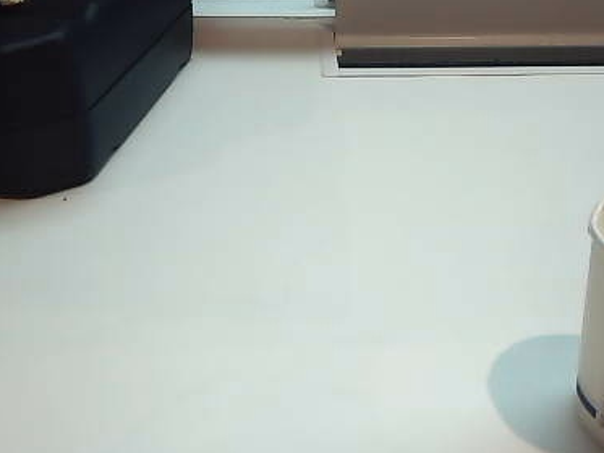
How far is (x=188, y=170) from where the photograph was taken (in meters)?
0.462

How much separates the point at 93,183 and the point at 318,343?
0.199 m

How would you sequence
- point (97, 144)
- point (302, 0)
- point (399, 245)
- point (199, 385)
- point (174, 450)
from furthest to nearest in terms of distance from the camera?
point (302, 0)
point (97, 144)
point (399, 245)
point (199, 385)
point (174, 450)

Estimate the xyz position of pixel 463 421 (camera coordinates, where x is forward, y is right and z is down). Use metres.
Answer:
(0.281, 0.063, 0.076)

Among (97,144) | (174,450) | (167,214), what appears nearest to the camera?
(174,450)

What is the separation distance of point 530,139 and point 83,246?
297mm

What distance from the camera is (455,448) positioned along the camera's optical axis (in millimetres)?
269

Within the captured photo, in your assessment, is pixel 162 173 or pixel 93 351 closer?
pixel 93 351

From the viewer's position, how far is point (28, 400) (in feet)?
0.966

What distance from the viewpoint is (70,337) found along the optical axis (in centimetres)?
32.8

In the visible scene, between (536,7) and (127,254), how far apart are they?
469 millimetres

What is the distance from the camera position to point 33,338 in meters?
0.327

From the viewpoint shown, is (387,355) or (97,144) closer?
(387,355)

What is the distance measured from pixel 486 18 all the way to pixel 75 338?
501 mm

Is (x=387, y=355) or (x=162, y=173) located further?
(x=162, y=173)

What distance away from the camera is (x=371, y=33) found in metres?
0.682

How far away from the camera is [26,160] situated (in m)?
0.418

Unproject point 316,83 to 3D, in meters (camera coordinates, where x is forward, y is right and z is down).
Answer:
(0.585, 0.012, -0.113)

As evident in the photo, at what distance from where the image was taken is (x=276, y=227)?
404mm

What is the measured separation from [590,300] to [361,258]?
14.2cm

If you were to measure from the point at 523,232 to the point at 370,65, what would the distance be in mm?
266

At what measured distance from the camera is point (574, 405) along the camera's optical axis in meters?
0.288

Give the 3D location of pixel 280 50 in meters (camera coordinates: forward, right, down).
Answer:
(0.650, -0.018, -0.152)
